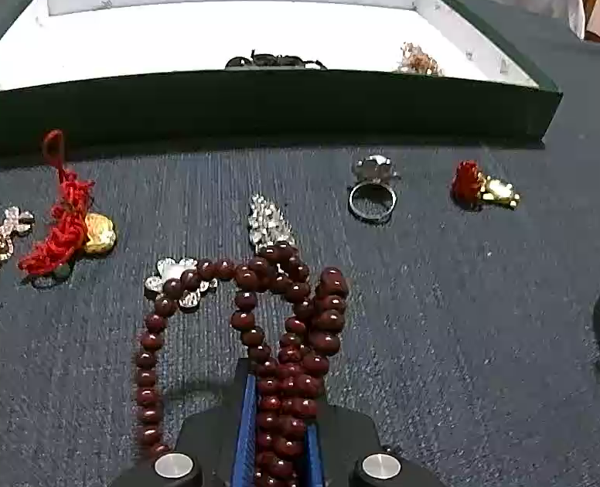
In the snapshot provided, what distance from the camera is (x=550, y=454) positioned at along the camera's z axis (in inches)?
5.02

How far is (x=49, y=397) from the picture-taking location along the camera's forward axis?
0.12 meters

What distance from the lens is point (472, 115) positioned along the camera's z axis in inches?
9.38

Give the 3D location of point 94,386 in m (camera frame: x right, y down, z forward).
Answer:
(-0.061, 0.043, 0.128)

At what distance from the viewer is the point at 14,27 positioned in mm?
254

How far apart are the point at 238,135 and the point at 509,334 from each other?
148 millimetres

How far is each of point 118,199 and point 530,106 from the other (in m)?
0.22

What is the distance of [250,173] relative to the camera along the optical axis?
20.3cm

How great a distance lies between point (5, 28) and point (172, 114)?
0.16 meters

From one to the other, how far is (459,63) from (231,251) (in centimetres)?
24.7

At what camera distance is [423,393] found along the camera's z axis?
0.460 feet

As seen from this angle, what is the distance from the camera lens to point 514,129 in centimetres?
25.2

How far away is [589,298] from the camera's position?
0.18 m

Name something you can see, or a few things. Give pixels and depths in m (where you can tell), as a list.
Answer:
- dark red bead necklace (280, 346)
- silver brooch (270, 223): 0.176 m
- green box (249, 114): 0.214 m
- silver ring (373, 192)
- red knotted charm (67, 223): 0.158 m

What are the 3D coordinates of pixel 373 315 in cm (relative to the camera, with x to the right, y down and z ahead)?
(2.5, 2.4, 16.0)

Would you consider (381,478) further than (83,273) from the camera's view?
No

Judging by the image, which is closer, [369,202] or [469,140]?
[369,202]

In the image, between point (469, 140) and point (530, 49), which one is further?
point (530, 49)
